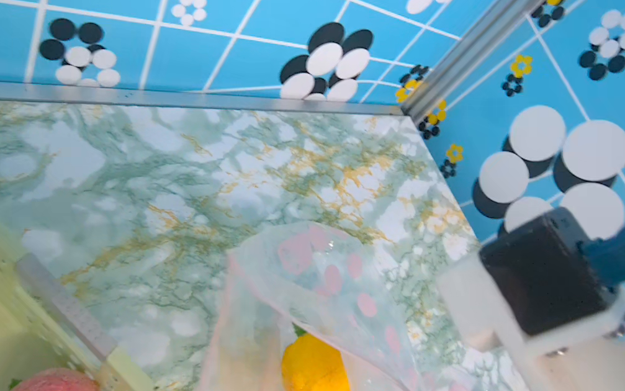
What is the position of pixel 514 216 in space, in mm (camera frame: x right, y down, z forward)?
(325, 34, 722)

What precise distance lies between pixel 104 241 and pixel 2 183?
9.8 centimetres

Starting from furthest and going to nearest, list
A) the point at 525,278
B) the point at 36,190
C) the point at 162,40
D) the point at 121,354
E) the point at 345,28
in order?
the point at 345,28, the point at 162,40, the point at 36,190, the point at 121,354, the point at 525,278

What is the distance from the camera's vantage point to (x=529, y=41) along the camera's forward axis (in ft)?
2.273

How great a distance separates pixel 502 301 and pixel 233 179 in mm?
383

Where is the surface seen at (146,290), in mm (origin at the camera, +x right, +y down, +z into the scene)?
(-151, 80, 362)

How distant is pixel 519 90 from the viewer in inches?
27.84

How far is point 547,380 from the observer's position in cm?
13.6

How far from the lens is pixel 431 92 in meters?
0.794

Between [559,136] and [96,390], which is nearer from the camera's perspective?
[96,390]

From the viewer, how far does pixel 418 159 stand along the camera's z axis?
732 millimetres

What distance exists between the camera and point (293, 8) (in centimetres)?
52.6

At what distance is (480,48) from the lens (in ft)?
2.377

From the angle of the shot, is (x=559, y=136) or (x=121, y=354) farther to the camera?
(x=559, y=136)

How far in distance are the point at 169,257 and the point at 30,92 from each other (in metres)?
0.212

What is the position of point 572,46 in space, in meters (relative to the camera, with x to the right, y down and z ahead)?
(0.366, -0.198, 0.648)

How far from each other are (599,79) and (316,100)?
1.274ft

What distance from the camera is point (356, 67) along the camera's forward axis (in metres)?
0.680

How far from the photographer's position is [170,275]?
38.3 centimetres

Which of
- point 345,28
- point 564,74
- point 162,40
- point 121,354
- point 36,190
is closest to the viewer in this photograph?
point 121,354

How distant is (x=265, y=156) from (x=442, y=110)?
422mm

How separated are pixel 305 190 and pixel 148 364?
11.07 inches
